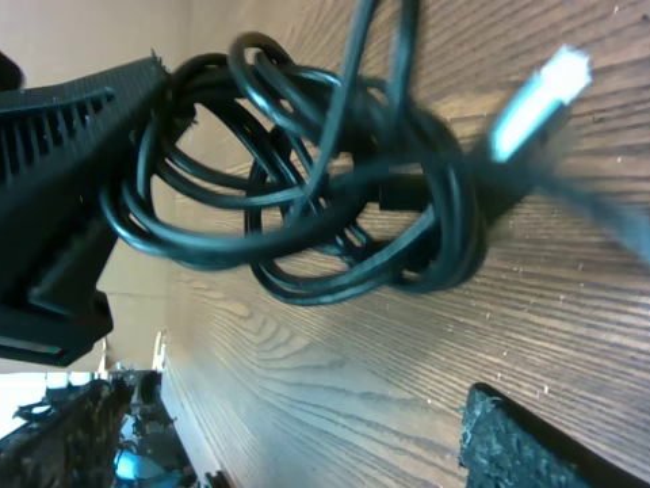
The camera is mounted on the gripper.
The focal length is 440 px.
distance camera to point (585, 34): 17.7 cm
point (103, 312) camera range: 15.3 cm
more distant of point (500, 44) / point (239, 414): Point (239, 414)
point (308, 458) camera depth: 34.0 cm
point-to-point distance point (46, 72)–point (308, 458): 79.8 cm
